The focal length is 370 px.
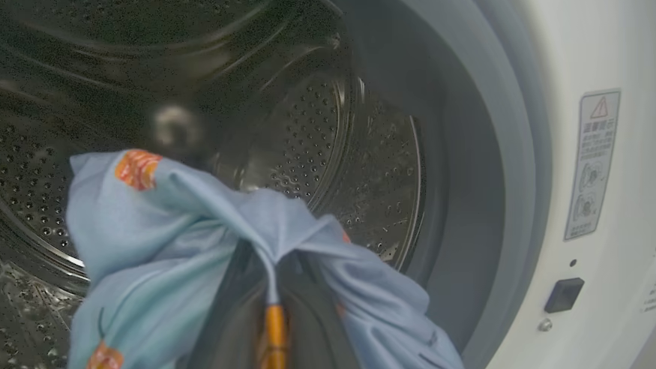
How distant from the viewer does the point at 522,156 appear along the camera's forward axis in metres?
0.17

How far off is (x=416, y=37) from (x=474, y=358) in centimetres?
17.7

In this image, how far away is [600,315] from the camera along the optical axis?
9.55 inches

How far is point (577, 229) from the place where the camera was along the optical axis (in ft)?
0.69

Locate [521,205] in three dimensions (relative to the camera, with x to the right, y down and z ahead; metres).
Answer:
(0.088, 0.009, 0.181)

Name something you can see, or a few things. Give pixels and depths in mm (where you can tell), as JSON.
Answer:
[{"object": "steel drum", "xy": [103, 88]}, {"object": "washing machine", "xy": [628, 11], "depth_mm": 156}, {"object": "grey gasket", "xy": [477, 124], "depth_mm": 160}, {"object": "clothes", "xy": [155, 253]}]

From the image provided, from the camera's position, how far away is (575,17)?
0.15 meters

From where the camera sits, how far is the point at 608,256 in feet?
0.75

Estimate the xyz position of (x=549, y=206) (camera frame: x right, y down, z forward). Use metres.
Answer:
(0.106, 0.010, 0.192)

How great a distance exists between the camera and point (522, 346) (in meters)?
0.24

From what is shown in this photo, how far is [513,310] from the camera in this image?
21.5 cm

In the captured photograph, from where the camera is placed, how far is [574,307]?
0.792ft

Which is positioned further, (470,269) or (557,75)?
(470,269)

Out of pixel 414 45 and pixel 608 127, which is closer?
pixel 414 45

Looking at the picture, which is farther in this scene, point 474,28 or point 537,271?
point 537,271

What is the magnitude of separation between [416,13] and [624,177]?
0.16 meters

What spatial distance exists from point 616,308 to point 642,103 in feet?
0.41

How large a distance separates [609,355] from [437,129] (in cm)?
19.0
